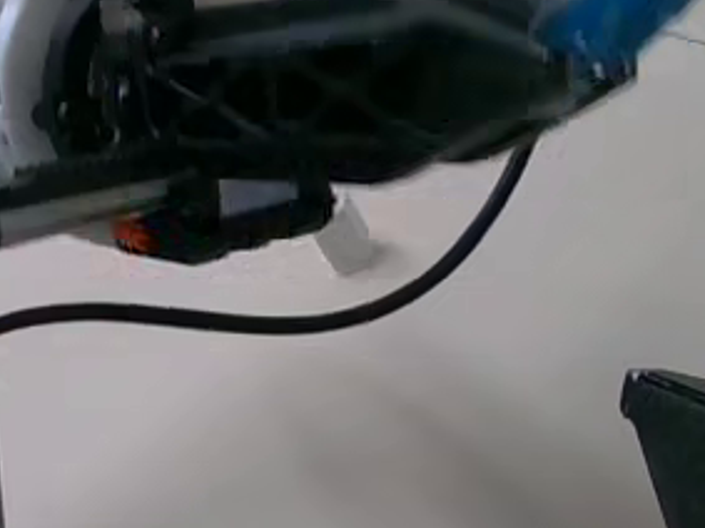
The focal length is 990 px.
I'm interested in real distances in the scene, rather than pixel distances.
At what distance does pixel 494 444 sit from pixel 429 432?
0.025 meters

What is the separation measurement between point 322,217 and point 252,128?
4.6cm

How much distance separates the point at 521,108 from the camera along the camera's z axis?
0.119m

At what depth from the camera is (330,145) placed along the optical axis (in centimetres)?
14.3

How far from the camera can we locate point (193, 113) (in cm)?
16.0

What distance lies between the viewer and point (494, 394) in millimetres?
350

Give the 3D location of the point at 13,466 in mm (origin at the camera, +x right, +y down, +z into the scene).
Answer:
(-158, 95, 438)

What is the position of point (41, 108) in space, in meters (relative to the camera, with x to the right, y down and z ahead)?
(-0.061, -0.031, 0.187)

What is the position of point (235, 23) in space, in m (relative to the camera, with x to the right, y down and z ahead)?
(-0.018, -0.037, 0.154)

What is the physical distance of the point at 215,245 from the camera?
18.2 cm

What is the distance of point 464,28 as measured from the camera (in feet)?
0.393

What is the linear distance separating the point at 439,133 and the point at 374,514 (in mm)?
226

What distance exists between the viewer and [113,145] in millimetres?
174

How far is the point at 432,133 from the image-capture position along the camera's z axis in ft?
0.427

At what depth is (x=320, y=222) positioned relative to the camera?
194mm
